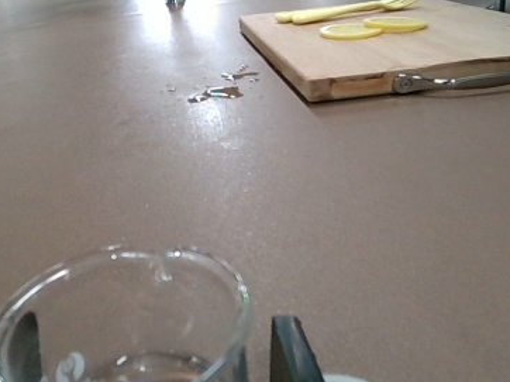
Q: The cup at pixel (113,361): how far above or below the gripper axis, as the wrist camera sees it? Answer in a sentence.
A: In the gripper's frame, the cup at pixel (113,361) sits relative to its pointing line, up or down, at 15 millimetres down.
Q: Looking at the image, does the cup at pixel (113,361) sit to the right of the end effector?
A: no
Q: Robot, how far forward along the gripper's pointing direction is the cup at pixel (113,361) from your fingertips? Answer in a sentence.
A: Along where the gripper points, the separation between its tips and the cup at pixel (113,361) is 12 millimetres.
